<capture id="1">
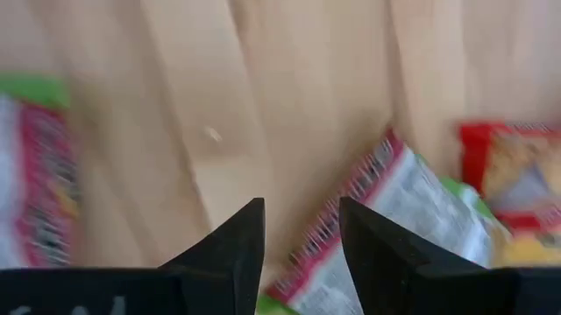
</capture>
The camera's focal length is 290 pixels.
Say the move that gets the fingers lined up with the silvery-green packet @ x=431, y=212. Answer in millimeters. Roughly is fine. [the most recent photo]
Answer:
right: 80 millimetres, then down: 32 millimetres
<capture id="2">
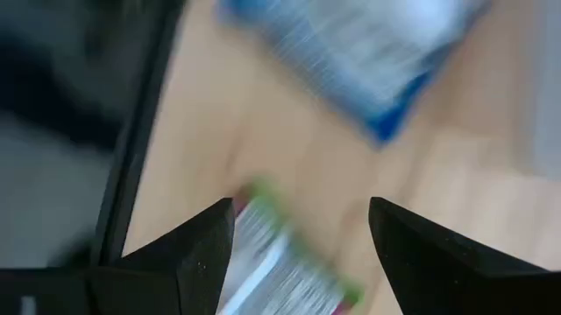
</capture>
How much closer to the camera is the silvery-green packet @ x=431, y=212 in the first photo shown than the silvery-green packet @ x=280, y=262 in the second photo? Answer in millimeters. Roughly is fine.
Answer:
40 millimetres
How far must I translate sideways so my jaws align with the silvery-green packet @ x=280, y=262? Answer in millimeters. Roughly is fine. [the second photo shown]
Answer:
left: 9 millimetres
